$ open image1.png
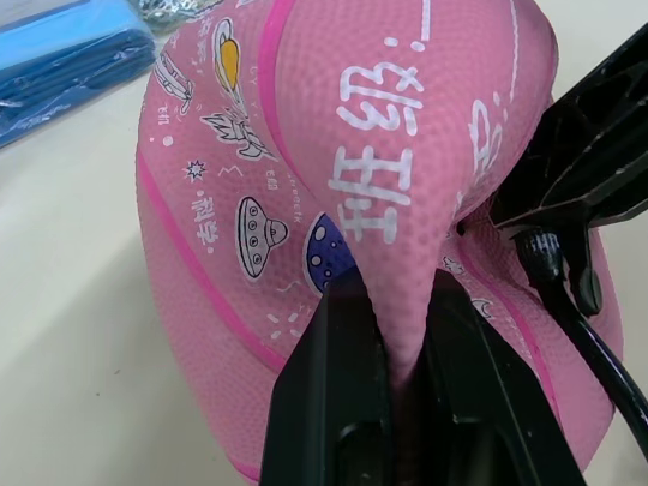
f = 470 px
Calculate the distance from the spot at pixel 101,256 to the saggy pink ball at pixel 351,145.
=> Around 257 millimetres
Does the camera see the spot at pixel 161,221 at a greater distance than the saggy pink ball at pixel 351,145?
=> Yes
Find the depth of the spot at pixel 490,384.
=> Around 59 millimetres
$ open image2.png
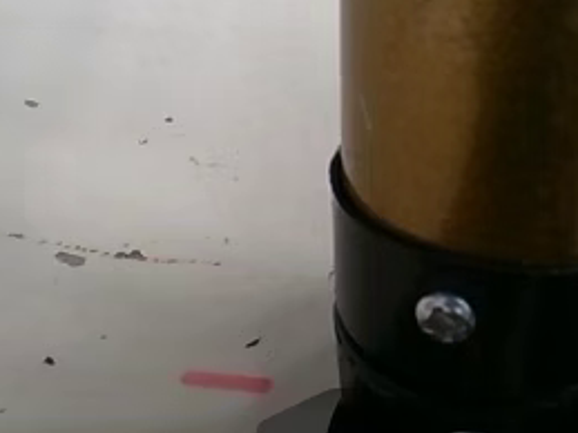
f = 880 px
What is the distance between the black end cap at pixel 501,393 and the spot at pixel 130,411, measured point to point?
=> Around 52 millimetres
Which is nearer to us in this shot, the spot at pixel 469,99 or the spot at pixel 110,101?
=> The spot at pixel 469,99
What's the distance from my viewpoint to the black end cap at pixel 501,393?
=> Around 76 millimetres
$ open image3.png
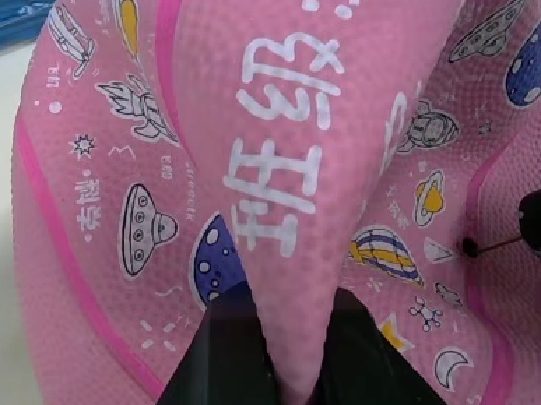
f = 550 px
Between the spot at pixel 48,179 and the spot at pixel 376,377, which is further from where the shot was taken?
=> The spot at pixel 48,179
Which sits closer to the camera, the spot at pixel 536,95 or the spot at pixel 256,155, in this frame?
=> The spot at pixel 256,155
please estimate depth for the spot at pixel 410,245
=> Around 150 millimetres
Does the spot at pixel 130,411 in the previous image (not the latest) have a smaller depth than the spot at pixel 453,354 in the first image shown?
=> No
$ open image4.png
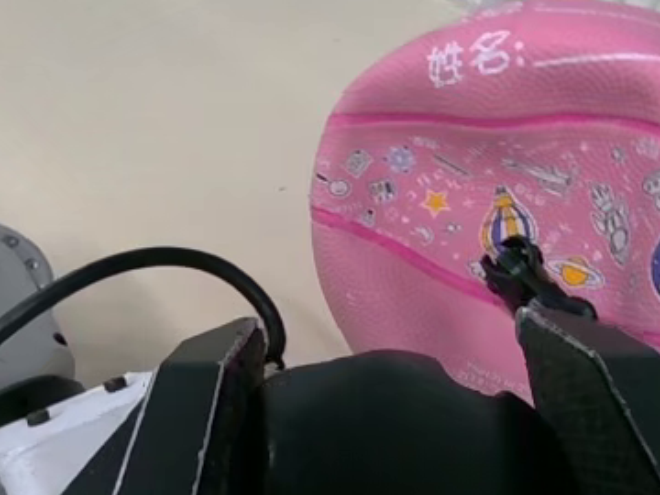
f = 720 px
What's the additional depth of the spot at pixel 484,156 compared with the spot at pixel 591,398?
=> Around 181 millimetres
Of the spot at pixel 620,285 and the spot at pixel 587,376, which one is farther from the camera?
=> The spot at pixel 620,285
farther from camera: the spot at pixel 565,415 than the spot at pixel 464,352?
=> No
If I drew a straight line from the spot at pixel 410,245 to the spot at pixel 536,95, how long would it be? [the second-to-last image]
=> Around 50 millimetres
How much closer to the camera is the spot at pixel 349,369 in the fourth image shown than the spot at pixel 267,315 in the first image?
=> 31 millimetres
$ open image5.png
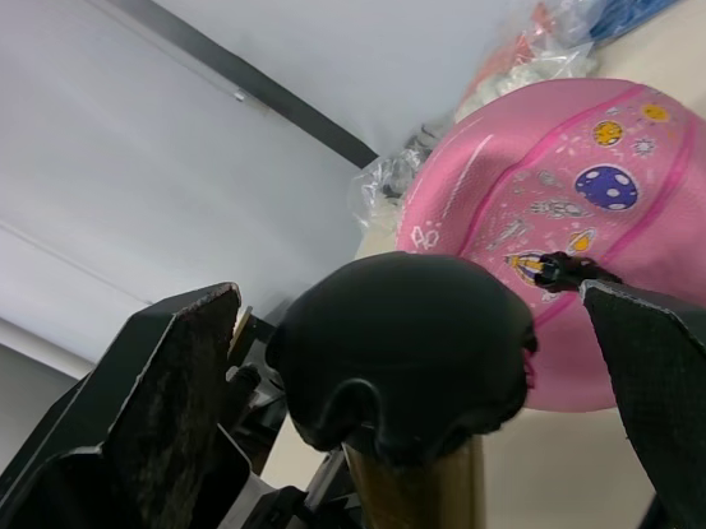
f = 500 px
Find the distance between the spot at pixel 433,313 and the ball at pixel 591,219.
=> Around 161 millimetres
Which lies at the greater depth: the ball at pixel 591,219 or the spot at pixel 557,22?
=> The spot at pixel 557,22
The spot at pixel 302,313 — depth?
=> Around 89 millimetres
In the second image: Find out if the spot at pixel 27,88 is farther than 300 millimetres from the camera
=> No
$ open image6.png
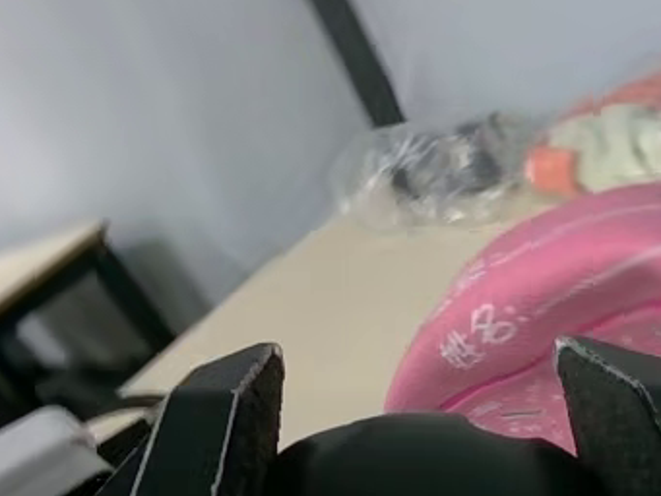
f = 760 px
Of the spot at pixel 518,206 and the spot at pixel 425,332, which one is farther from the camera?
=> The spot at pixel 518,206
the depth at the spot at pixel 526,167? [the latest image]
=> Around 716 millimetres
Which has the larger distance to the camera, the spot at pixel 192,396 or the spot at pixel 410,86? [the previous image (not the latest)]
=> The spot at pixel 410,86
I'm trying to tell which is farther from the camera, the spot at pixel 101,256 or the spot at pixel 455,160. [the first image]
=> The spot at pixel 101,256
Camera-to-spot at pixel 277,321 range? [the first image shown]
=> Around 116 millimetres
